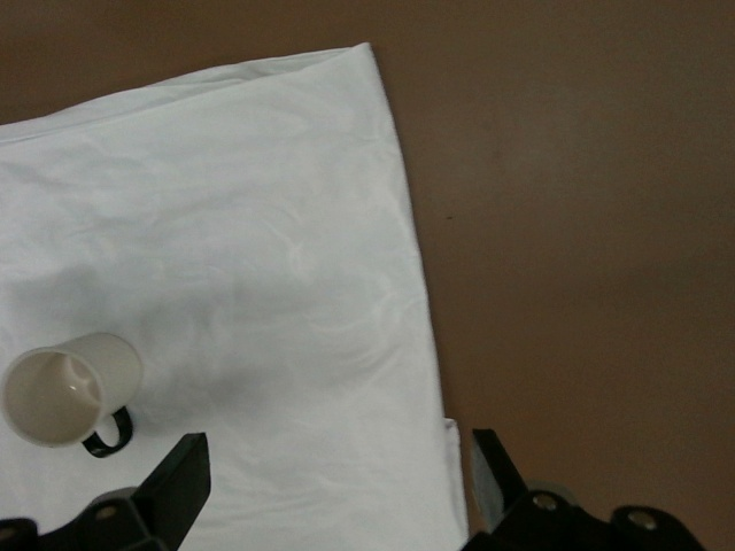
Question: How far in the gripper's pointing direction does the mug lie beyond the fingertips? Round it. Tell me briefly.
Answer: Roughly 0.30 metres.

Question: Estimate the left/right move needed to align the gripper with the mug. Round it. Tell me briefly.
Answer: Should be 0.31 metres left.

